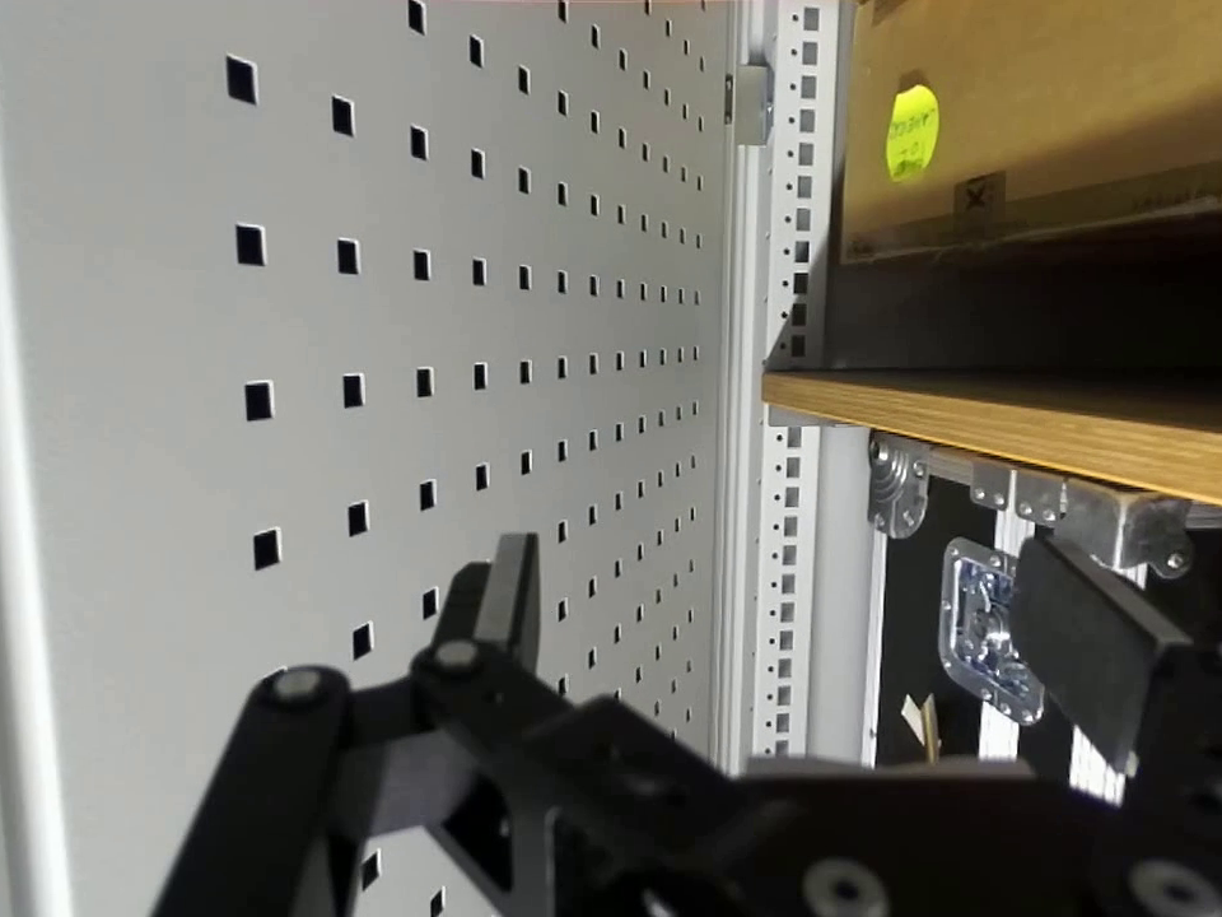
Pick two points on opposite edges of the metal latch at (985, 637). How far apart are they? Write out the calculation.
True size ≈ 11.8 cm
Edges: (962, 537), (1003, 716)
Size in pixels = √((1003 - 962)² + (716 - 537)²) = 184 px
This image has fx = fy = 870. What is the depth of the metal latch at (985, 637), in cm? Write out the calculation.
Distance from the camera = focal length · true size / size in pixels = 870 · 11.8 / 184 = 55.8 cm
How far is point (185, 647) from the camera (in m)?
0.199
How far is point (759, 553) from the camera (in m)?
0.740
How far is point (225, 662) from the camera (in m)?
0.211
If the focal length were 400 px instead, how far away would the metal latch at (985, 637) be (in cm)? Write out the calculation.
Distance from the camera = focal length · true size / size in pixels = 400 · 11.8 / 184 = 25.7 cm
